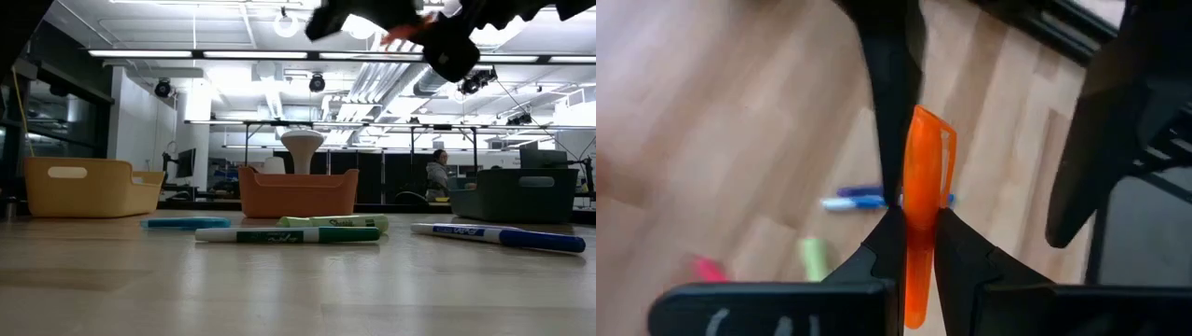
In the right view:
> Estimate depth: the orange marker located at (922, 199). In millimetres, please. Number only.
97
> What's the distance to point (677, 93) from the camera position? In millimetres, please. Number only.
278
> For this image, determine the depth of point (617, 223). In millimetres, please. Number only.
244
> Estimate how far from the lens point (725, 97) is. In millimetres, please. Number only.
288
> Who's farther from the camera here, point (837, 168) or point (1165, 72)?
point (837, 168)
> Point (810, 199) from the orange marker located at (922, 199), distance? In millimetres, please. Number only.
213
